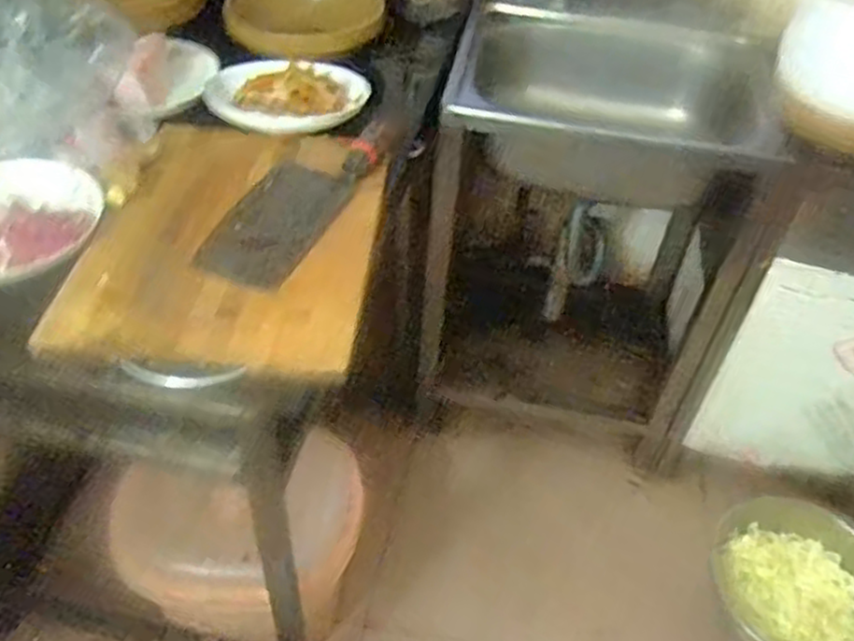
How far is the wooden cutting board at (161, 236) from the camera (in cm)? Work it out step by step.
Edge pixels: (29, 338), (354, 336)
Actual size ≈ 33.3 cm
Size in the image = √((354 − 29)² + (338 − 336)²) = 325 px
Focal length ≈ 750 px
Depth = focal length × actual size ÷ size in the image = 750 × 33.3 ÷ 325 = 76.8 cm
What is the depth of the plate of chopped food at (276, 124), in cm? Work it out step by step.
Edge pixels: (202, 96), (370, 96)
Actual size ≈ 21.1 cm
Size in the image = 370 − 202 = 168 px
Depth = focal length × actual size ÷ size in the image = 750 × 21.1 ÷ 168 = 94.2 cm
